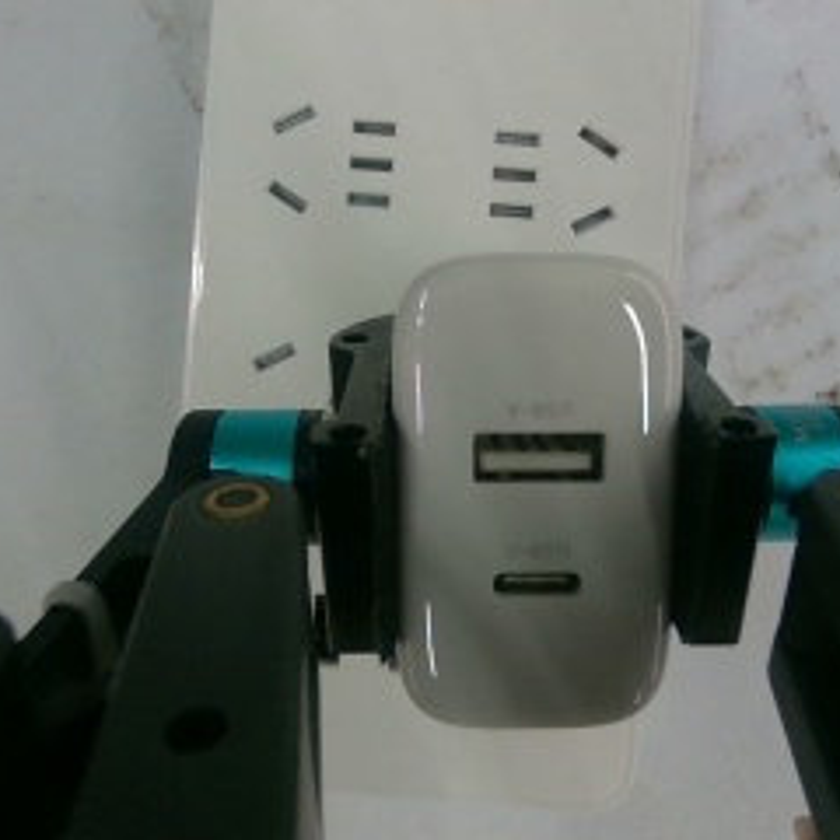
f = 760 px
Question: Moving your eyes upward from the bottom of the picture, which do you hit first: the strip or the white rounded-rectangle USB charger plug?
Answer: the white rounded-rectangle USB charger plug

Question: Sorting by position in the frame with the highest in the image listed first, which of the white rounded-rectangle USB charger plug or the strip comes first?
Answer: the strip

